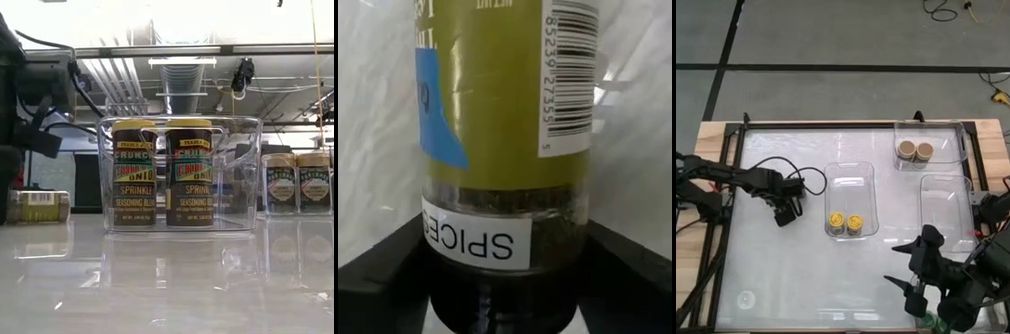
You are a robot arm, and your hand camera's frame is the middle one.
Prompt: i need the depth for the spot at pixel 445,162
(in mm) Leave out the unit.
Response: 65

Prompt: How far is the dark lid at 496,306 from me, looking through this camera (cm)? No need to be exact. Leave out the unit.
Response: 7

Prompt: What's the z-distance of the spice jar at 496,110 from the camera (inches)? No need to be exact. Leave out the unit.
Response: 2

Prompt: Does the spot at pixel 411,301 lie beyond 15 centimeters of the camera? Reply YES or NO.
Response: NO

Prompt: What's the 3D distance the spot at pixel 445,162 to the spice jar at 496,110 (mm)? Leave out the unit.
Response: 16

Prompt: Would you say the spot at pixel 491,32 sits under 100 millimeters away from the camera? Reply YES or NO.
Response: YES

